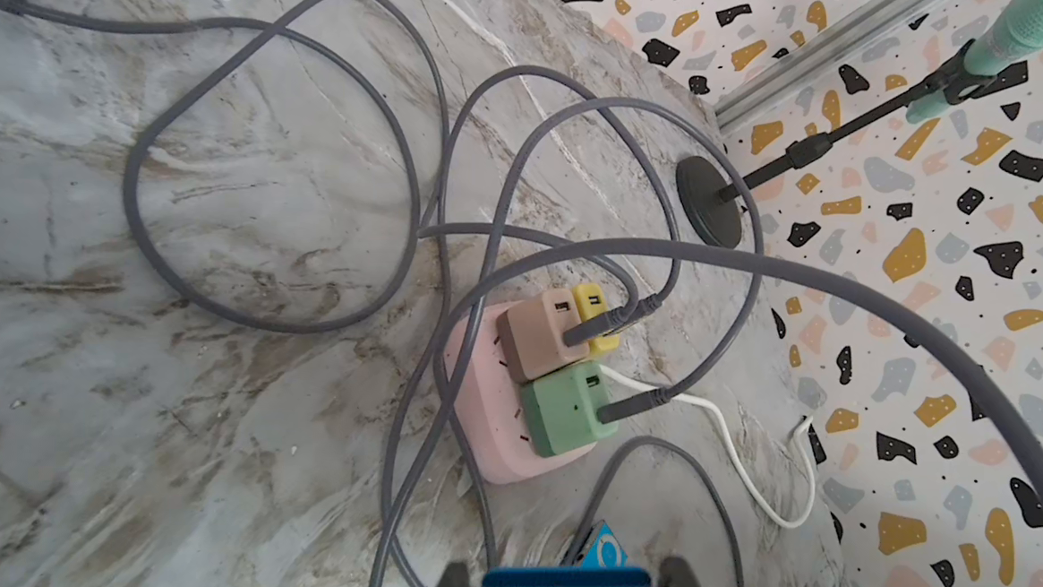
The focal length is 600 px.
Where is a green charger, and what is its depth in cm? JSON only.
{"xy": [565, 399], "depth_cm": 33.0}
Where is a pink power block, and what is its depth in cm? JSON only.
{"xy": [488, 406], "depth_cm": 33.7}
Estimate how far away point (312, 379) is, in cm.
30.1
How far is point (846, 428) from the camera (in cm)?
70.9
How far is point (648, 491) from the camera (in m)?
0.456
